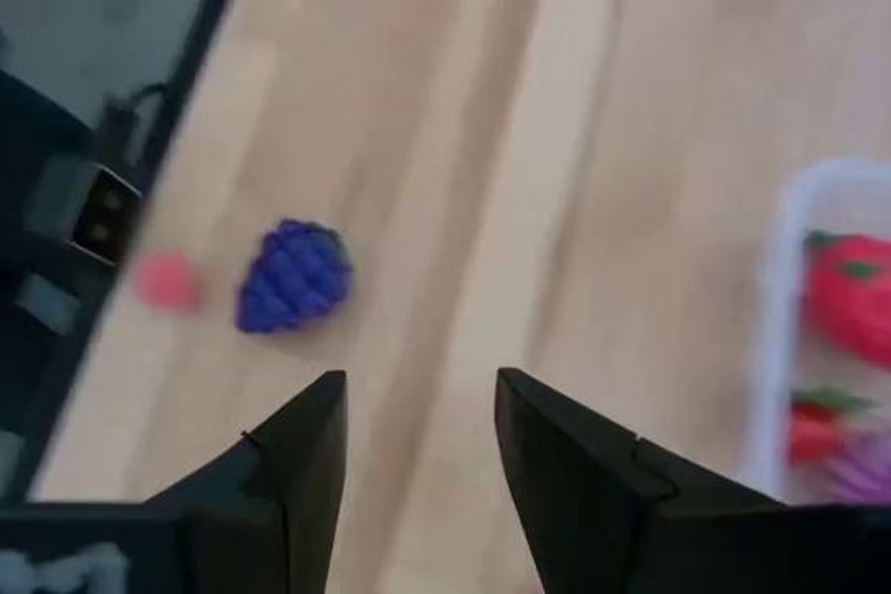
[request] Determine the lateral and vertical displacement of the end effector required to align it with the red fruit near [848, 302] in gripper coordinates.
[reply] Right: 190 millimeters, down: 23 millimeters
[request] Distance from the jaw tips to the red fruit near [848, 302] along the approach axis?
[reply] 110 millimeters
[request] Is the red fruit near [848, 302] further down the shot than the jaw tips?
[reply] No
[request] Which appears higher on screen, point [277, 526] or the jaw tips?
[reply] The jaw tips
